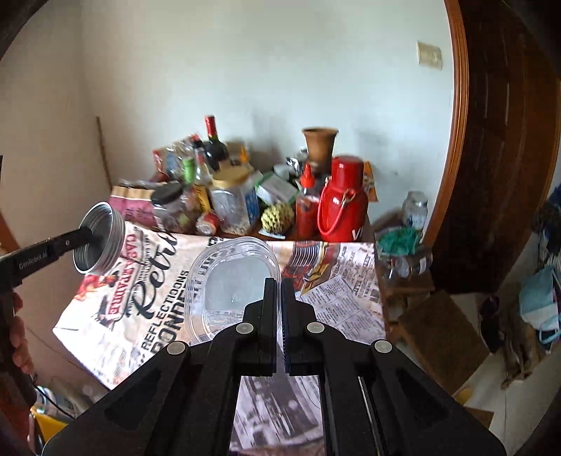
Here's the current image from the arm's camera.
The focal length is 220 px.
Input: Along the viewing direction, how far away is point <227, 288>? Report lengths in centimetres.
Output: 13.8
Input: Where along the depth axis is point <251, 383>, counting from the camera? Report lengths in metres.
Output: 0.261
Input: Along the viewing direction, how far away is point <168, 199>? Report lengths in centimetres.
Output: 46.4
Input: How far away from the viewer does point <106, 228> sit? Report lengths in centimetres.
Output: 17.0
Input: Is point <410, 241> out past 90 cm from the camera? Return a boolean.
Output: false
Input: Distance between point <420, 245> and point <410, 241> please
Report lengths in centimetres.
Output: 8.7
